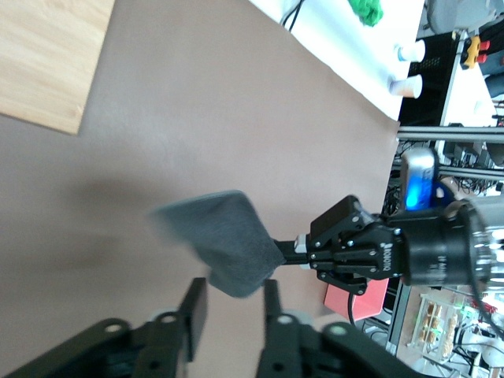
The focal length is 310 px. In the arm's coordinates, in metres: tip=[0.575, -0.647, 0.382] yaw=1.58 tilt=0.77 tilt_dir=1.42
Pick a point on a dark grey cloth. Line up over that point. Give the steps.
Dark grey cloth: pixel (219, 224)
Spot straight below the gripper: (63, 201)
Gap right in the picture ≈ 0.062 m
Gap up in the picture ≈ 0.013 m (measured parallel to the ground, though from here the point appears below the landing spot)
Picture right, in the arm's axes = (cos(yaw), sin(yaw)) = (cos(1.58), sin(1.58)) = (-0.009, 1.000)
Picture up, in the arm's axes = (-sin(yaw), cos(yaw)) = (-1.000, -0.009)
Move = gap right * picture right + gap up * picture up = 0.062 * (-0.009, 1.000) + 0.013 * (-1.000, -0.009) = (-0.014, 0.062) m
New position = tip + move = (0.575, -0.647) + (-0.014, 0.062) = (0.561, -0.585) m
Distance to move = sqrt((-0.014)^2 + 0.062^2) = 0.064 m
Lined up to begin with (within 0.02 m)? 0.064 >= 0.02, so no
